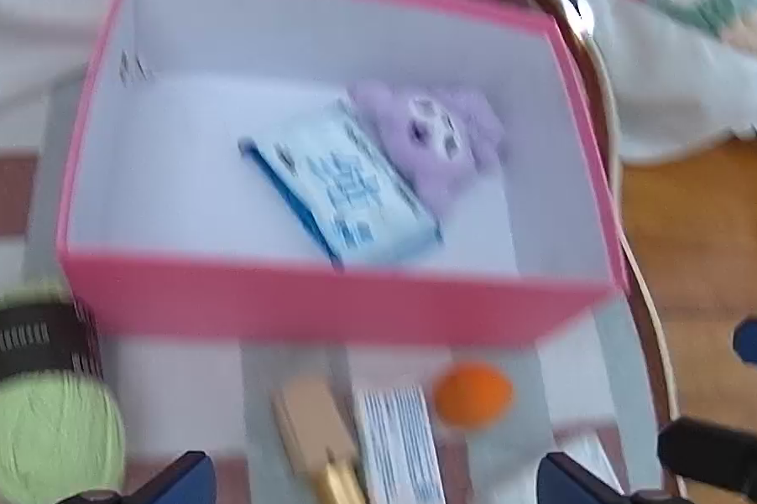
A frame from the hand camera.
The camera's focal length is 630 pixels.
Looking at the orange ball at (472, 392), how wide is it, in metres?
0.050 metres
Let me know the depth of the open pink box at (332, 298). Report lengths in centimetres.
30.0 centimetres
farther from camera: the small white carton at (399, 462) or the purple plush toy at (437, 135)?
The purple plush toy
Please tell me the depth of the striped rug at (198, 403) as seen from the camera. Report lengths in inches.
13.3 inches
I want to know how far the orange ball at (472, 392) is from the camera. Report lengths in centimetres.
35.1 centimetres
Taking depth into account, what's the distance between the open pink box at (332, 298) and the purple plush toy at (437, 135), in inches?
6.5 inches
